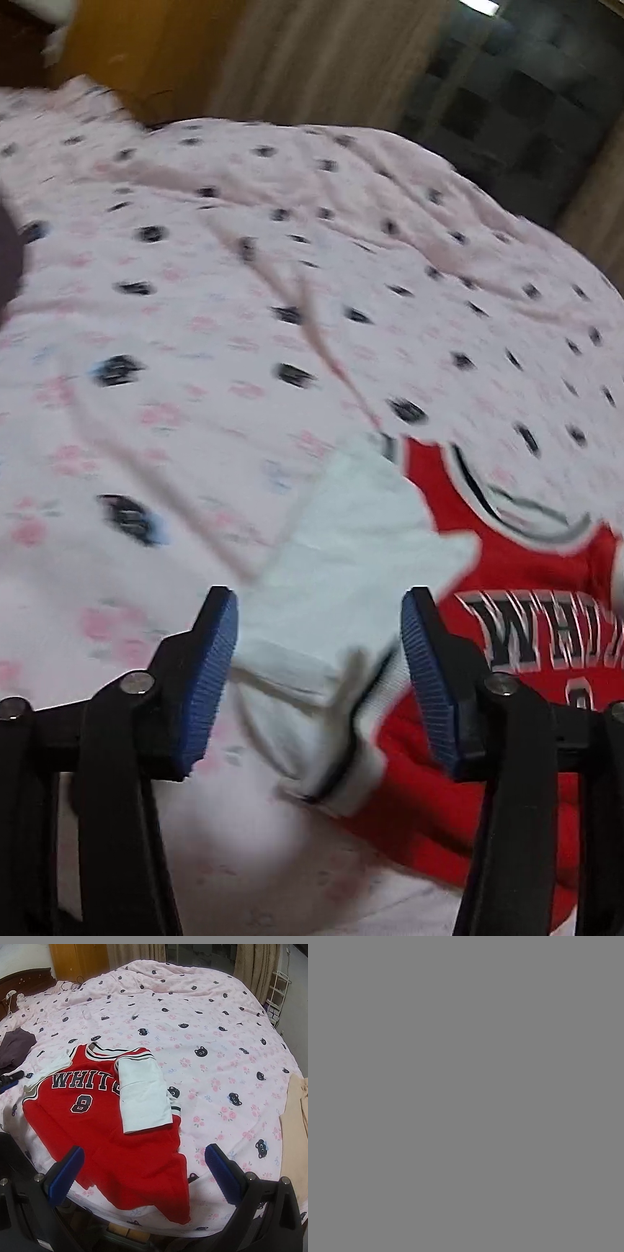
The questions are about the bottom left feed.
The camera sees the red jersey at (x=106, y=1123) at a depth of 8.6 inches.
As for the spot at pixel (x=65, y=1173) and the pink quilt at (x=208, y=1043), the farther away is the pink quilt at (x=208, y=1043).
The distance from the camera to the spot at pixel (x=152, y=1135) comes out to 8.3 inches.
